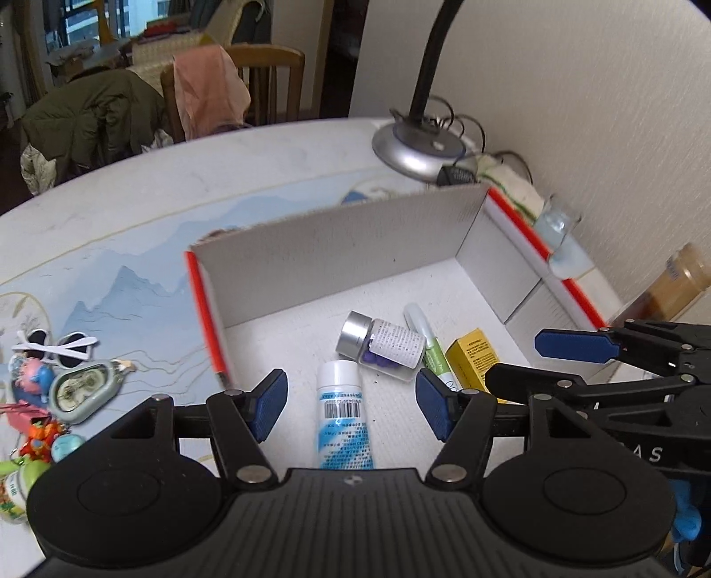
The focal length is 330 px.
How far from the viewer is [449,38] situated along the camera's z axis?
0.576 metres

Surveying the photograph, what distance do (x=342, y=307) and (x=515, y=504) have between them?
276mm

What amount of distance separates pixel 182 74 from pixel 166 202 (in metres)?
0.669

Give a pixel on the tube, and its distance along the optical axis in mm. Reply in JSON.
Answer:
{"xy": [345, 418], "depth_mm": 231}

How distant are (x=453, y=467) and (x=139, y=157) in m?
0.581

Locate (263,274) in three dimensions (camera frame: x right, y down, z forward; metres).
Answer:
(-0.070, -0.018, 0.255)

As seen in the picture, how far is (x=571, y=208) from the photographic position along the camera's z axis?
0.372m

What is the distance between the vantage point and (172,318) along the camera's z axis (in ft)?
0.942

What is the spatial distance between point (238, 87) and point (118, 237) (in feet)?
2.580

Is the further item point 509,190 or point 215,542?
point 509,190

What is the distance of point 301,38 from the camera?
151.8 centimetres

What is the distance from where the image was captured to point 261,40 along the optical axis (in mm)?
1433

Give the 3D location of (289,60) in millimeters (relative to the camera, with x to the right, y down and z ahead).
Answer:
(-193, -729, 829)

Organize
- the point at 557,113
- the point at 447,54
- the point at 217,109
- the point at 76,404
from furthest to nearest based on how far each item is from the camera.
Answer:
the point at 217,109 > the point at 447,54 > the point at 557,113 > the point at 76,404

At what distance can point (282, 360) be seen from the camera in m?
0.280

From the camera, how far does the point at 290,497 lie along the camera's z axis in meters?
0.053

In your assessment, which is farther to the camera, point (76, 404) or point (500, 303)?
point (500, 303)

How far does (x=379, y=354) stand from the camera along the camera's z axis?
259 millimetres
